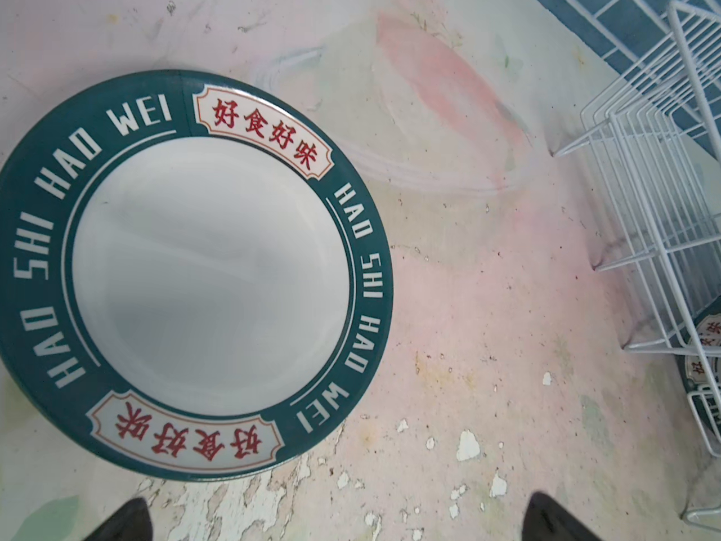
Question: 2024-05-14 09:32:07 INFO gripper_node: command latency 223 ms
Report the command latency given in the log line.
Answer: 223 ms

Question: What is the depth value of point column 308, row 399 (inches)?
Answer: 7.2 inches.

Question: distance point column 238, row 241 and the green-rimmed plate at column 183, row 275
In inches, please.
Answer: 1.3 inches.

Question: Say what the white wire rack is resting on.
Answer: The worn, pinkish surface

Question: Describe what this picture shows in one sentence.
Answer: A white plate with a green rim and red Chinese characters lies on a worn, pinkish painted surface near a white wire rack, with two dark gripper tips at the bottom edge.

